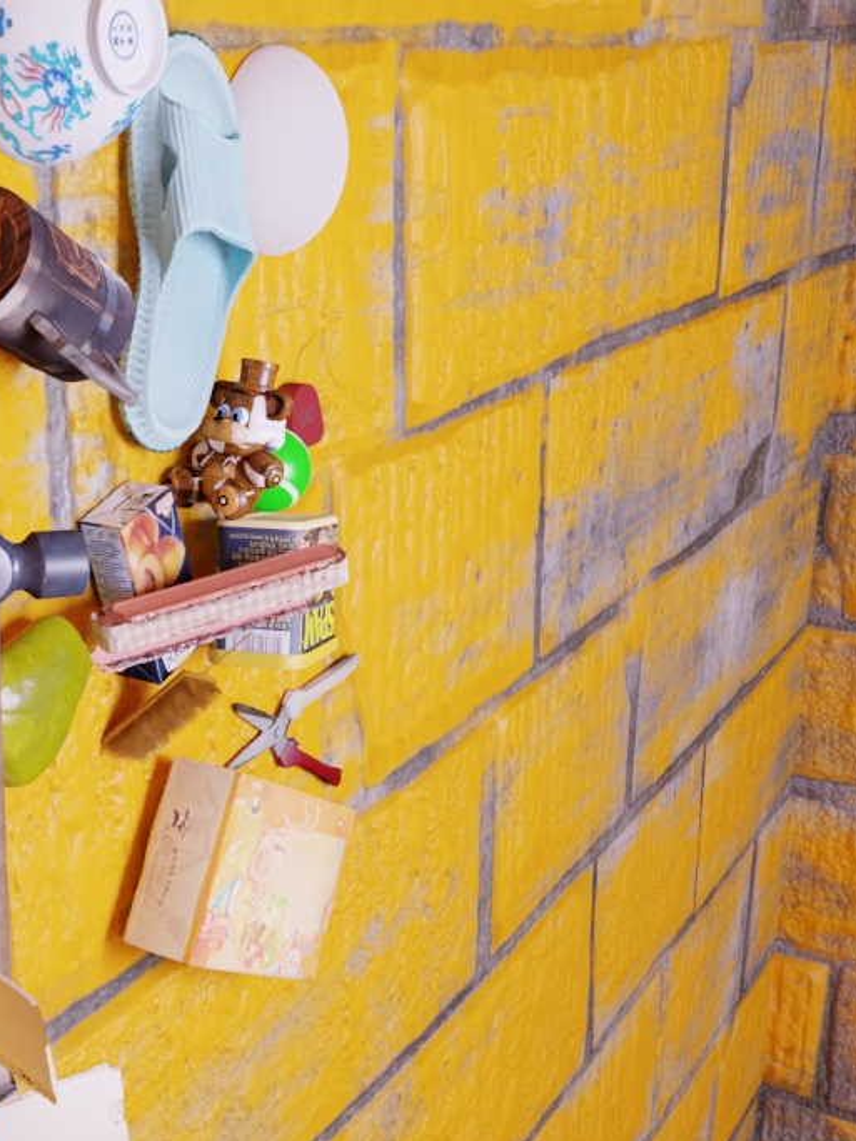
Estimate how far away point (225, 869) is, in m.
1.14
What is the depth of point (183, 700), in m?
1.06
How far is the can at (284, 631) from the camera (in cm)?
114.1
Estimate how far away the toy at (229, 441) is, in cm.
107.9
